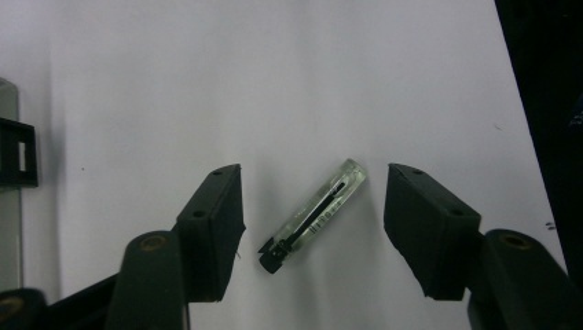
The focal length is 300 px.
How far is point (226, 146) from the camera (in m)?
0.124
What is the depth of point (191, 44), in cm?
13.2
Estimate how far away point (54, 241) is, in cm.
12.4
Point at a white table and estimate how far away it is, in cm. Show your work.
Position in the image: (275, 83)
Opposite edges: (41, 165), (536, 165)
Size in pixels = 536 - 41 = 495 px
Real size ≈ 20.4 cm
Distance from the camera = focal length · real size / size in pixels = 300 · 20.4 / 495 = 12.4 cm
